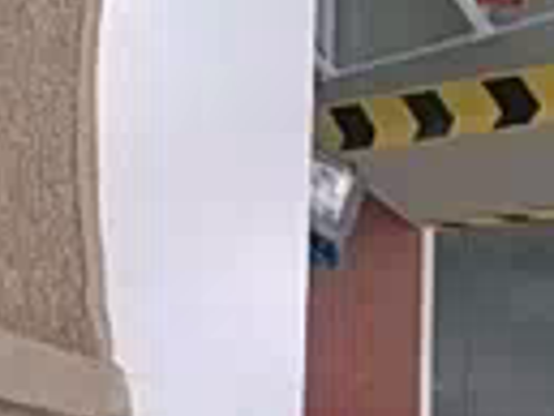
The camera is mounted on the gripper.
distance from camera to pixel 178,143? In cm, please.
36.0 cm
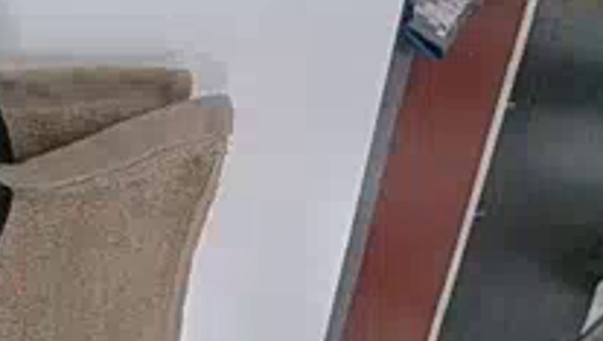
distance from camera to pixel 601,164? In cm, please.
464.4 cm
